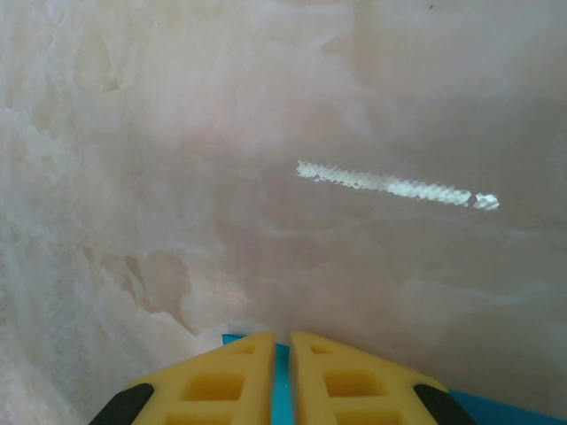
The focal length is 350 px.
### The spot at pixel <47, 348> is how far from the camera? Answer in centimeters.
The spot at pixel <47, 348> sits about 20.2 centimeters away.

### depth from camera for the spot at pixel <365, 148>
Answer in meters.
Depth: 0.076 meters.

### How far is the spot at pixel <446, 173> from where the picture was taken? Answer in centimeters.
Roughly 6.7 centimeters.

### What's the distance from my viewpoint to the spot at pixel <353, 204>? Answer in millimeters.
The depth is 79 millimeters.

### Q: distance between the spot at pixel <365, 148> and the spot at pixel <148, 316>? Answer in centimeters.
Best guess: 10.6 centimeters.

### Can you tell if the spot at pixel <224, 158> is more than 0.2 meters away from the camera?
No.

